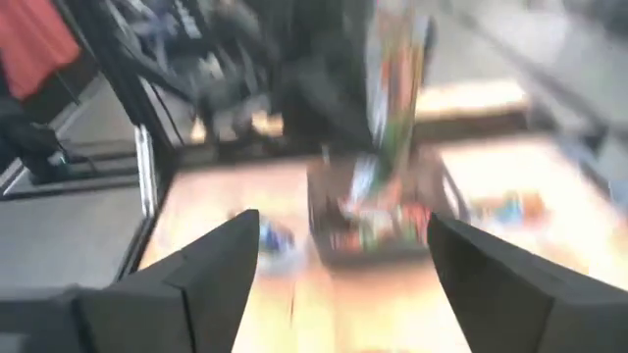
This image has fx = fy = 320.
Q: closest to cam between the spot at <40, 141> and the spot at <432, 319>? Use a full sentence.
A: Comparing how far the spot at <40, 141> and the spot at <432, 319> are from the camera, the nearer is the spot at <432, 319>.
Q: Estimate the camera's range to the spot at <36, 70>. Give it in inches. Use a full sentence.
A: In camera coordinates, the spot at <36, 70> has a depth of 91.0 inches.
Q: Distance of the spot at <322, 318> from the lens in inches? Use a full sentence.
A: The spot at <322, 318> has a depth from the camera of 15.0 inches.
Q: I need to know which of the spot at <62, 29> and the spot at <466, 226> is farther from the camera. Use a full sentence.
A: Between the spot at <62, 29> and the spot at <466, 226>, the object deeper in the scene is the spot at <62, 29>.
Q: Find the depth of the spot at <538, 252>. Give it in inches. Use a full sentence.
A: In this image, the depth of the spot at <538, 252> is roughly 16.3 inches.
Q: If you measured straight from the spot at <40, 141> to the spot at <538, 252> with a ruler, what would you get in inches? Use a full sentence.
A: The straight-line distance between the spot at <40, 141> and the spot at <538, 252> is 32.5 inches.
